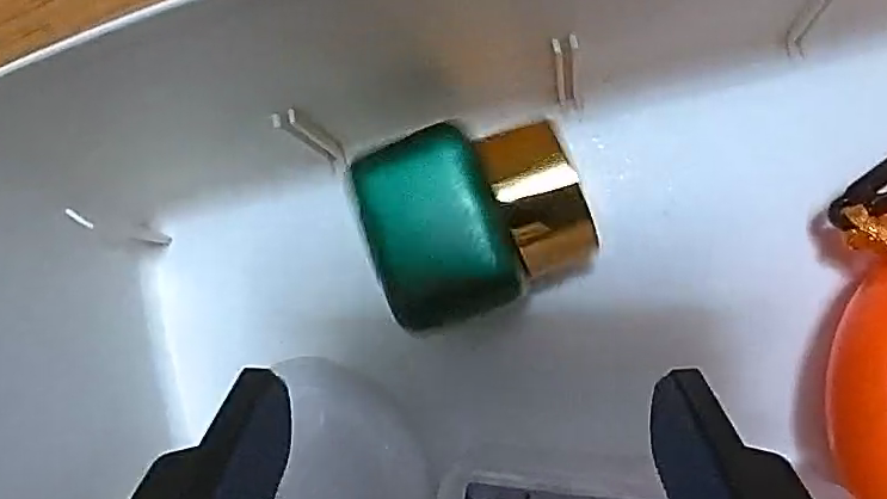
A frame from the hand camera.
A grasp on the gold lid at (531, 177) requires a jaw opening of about 0.7 inches.
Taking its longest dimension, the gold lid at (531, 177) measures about 1.2 inches.
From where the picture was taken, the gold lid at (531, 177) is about 5.4 inches away.
